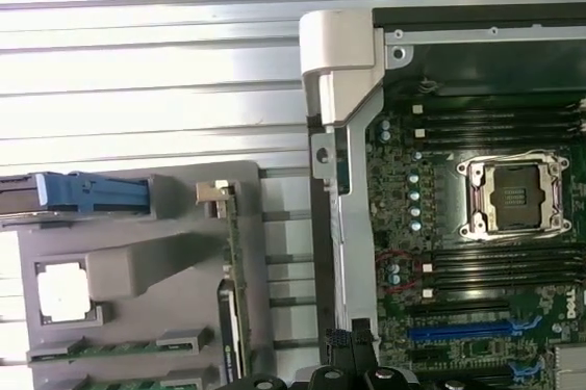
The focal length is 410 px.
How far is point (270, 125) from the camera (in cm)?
37.5
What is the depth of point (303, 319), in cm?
38.1
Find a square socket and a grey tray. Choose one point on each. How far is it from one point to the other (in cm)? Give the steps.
Square socket: pixel (517, 197), depth ~ 36.2 cm
Grey tray: pixel (136, 264), depth ~ 23.5 cm
Offset across the image ~ 28.1 cm
Depth offset = 36.2 - 23.5 = 12.7 cm
Total distance = sqrt(offset across the image**2 + depth offset**2) = sqrt(28.1**2 + 12.7**2) = 30.8 cm
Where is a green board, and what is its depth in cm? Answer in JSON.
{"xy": [416, 213], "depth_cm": 35.3}
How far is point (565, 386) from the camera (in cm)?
36.4
